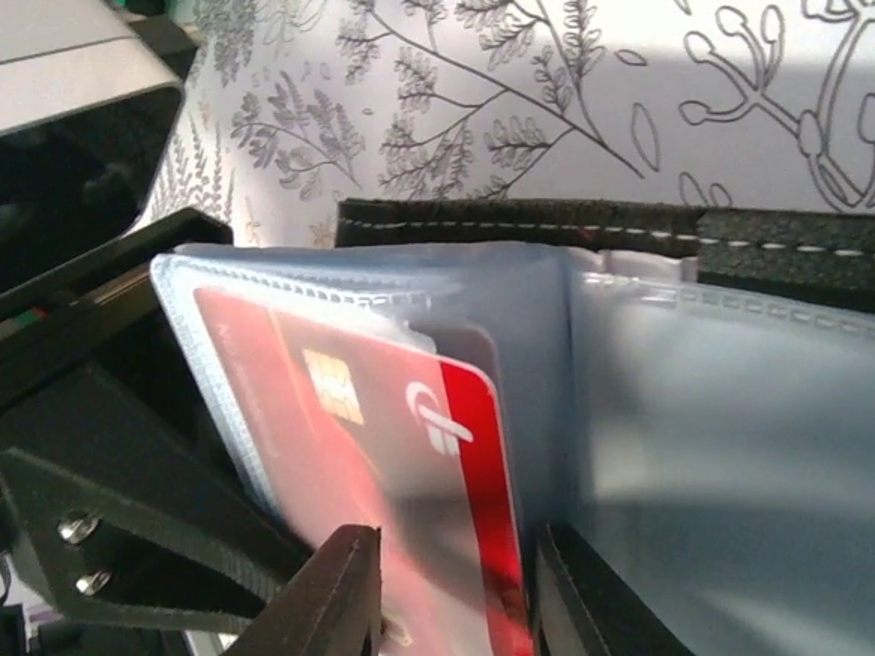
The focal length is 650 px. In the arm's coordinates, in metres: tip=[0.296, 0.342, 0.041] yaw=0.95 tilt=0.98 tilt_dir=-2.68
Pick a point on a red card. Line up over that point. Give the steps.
Red card: pixel (369, 412)
Going straight down, the gripper lands at: (463, 557)
Gap right in the image ≈ -0.005 m
Gap up in the image ≈ 0.022 m
Image right, in the arm's axes = (cos(yaw), sin(yaw)) = (cos(0.95), sin(0.95)) = (0.582, 0.813)
Image up, in the arm's axes = (-sin(yaw), cos(yaw)) = (-0.813, 0.582)
Move = gap right × image right + gap up × image up = -0.005 × (0.582, 0.813) + 0.022 × (-0.813, 0.582) = (-0.021, 0.009) m
Target = tip + move = (0.296, 0.342) + (-0.021, 0.009) = (0.275, 0.351) m
Length of the move = √((-0.021)² + 0.009²) = 0.023 m
Already lined up (within 0.02 m)? 0.023 ≥ 0.02, so no
